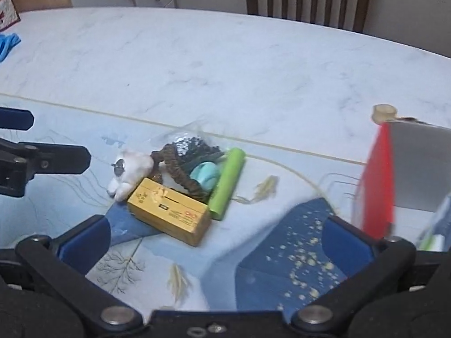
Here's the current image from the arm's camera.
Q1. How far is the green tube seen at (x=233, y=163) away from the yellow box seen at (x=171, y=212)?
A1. 8.7 centimeters

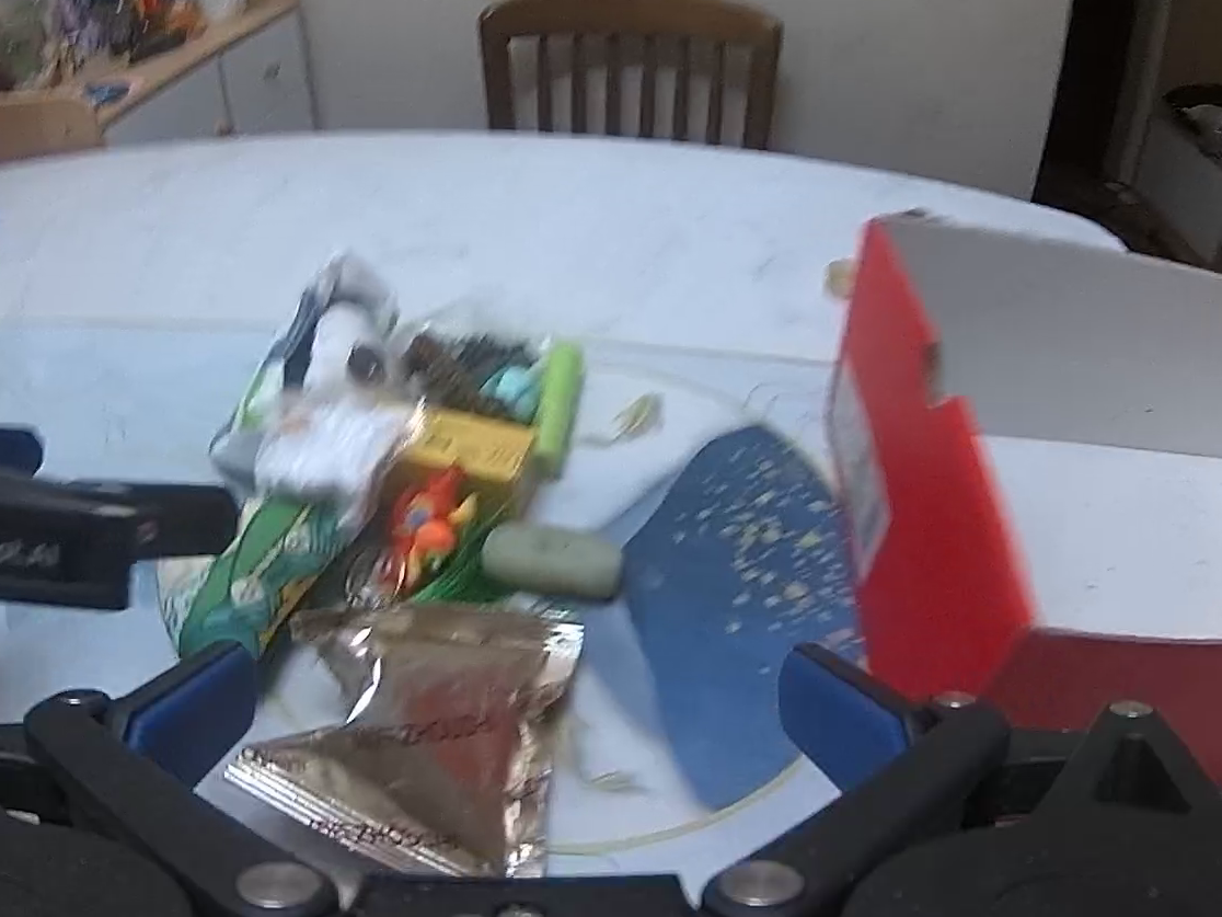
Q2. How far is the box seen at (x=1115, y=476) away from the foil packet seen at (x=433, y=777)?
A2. 35.4 centimeters

